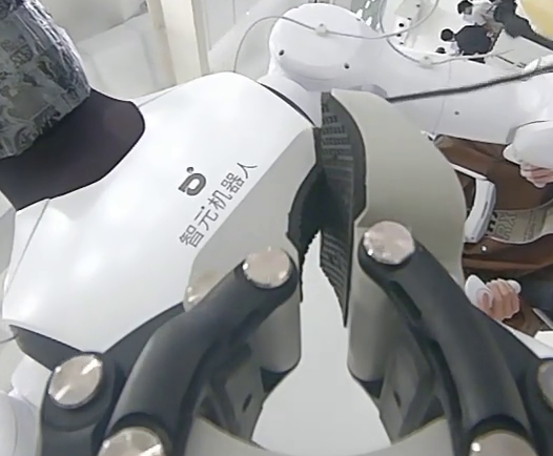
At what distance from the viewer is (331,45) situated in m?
0.460

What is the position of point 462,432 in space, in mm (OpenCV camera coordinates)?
(22, 25, 66)

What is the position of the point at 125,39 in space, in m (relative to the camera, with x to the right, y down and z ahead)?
(-1.000, -1.154, 3.202)

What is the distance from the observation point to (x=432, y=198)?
94 millimetres

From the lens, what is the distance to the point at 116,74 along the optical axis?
3.304 m

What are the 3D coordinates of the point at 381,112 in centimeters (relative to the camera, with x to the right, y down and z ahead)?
(2.2, -2.2, 10.6)

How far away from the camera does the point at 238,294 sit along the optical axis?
0.084 meters

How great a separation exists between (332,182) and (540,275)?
39.81 inches

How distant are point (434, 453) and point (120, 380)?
0.044 m

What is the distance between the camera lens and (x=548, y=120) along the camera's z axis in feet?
1.561

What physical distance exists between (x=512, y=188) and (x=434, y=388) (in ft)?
3.305

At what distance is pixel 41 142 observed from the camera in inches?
17.10

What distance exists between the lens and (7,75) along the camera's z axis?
15.65 inches

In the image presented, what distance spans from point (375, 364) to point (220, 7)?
12.002ft

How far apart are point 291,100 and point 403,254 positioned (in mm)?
405

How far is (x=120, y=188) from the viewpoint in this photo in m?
0.393

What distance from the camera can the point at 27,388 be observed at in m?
0.410

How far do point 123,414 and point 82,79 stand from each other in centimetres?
43.3

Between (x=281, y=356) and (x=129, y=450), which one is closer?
(x=129, y=450)
